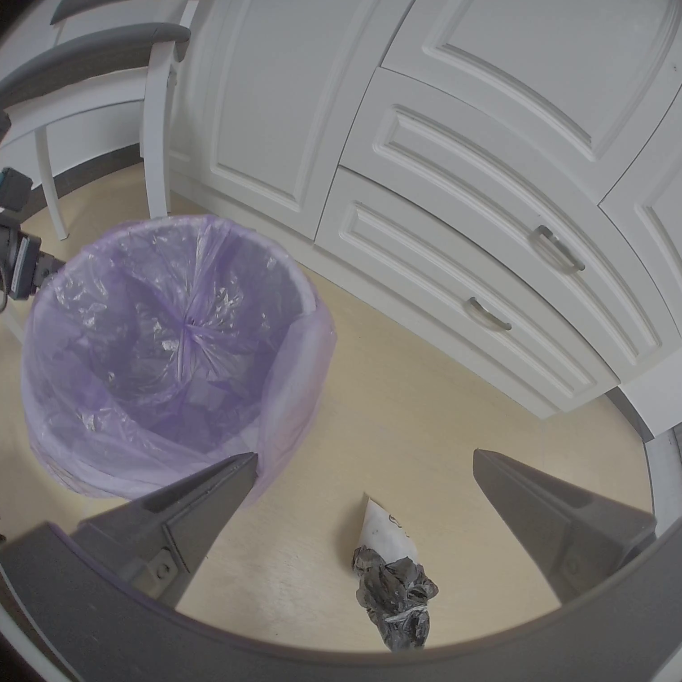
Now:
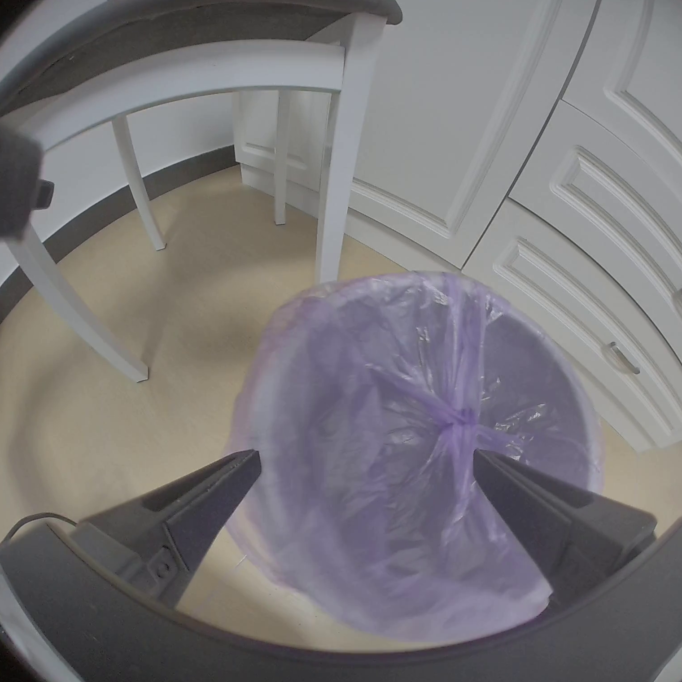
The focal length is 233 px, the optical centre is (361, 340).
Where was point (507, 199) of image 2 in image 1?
[339, 167]
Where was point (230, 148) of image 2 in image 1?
[141, 144]
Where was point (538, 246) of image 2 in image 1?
[373, 207]
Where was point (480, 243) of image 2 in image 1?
[324, 213]
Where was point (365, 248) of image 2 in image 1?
hidden
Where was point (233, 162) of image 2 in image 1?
[143, 158]
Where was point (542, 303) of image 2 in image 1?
[390, 265]
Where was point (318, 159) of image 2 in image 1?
[198, 151]
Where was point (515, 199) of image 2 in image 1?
[345, 166]
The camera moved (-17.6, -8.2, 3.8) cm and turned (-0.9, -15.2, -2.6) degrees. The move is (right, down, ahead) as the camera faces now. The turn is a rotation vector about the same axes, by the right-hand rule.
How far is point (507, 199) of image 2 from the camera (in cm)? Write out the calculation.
Same point in image 1: (339, 167)
Lens distortion: too large to triangulate
Depth by eye ~ 31.5 cm
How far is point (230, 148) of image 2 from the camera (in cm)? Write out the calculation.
Same point in image 1: (141, 144)
Lens distortion: too large to triangulate
Depth by eye ~ 70.5 cm
